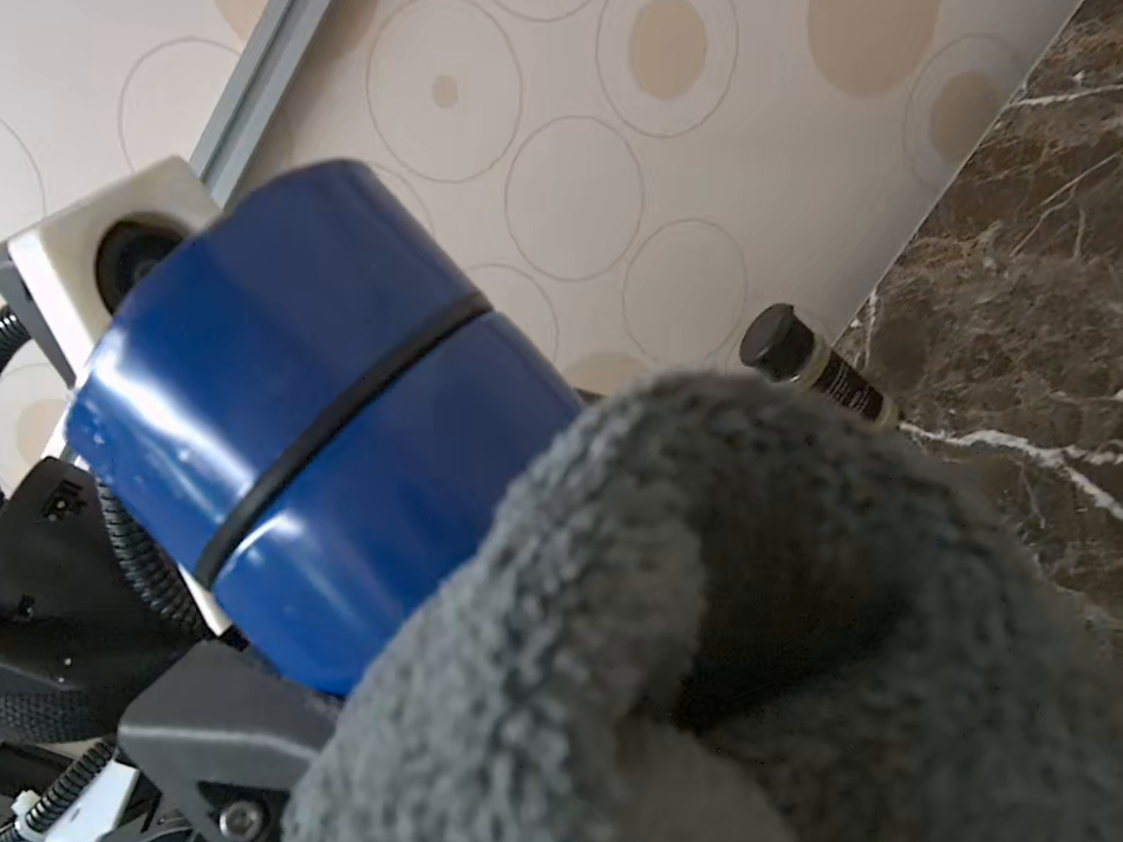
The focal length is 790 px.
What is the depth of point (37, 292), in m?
0.138
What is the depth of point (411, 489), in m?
0.099
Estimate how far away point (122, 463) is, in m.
0.105
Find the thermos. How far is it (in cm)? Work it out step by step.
Pixel: (319, 423)
Opposite edges: (170, 554), (465, 277)
Size in the image = √((465 - 170)² + (554 - 277)²) = 405 px
Actual size ≈ 5.4 cm
Distance from the camera = focal length · actual size / size in the image = 790 · 5.4 / 405 = 10.5 cm
